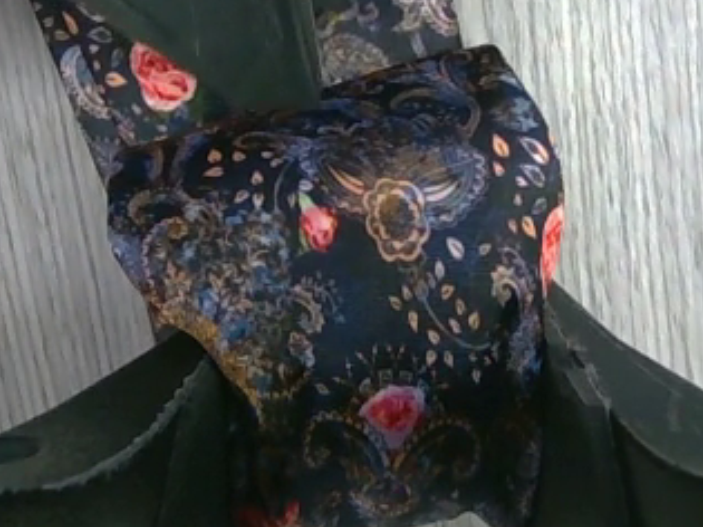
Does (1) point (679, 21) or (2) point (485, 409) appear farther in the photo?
(1) point (679, 21)

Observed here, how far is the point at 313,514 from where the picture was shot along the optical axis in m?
0.089

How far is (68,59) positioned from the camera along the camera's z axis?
145 mm

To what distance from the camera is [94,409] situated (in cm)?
9.6

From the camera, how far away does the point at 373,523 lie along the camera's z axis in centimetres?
11.8

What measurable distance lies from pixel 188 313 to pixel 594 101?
0.268 ft

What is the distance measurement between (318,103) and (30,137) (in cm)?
6.2

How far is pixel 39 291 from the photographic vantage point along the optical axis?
161mm

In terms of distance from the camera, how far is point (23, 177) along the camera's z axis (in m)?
0.156

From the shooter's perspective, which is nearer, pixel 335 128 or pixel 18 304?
pixel 335 128

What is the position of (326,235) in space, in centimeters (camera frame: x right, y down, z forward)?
(-0.3, -0.4, 11.0)

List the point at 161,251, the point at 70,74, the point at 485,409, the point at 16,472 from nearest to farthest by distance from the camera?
1. the point at 16,472
2. the point at 485,409
3. the point at 161,251
4. the point at 70,74

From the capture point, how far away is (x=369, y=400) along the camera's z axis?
0.111 meters

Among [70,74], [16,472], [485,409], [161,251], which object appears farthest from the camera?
[70,74]

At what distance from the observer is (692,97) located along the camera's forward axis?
14.9 cm

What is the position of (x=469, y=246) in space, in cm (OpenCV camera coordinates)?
(1.5, -0.2, 11.2)

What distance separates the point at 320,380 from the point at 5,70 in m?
0.091

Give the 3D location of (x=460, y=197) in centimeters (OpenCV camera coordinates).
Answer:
(1.4, -0.9, 11.2)

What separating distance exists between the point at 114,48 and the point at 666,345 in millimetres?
111

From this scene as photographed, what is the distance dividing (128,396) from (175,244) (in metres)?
0.020

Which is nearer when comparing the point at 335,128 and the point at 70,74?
the point at 335,128

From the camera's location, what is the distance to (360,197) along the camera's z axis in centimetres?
11.1

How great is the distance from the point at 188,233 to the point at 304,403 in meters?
0.031
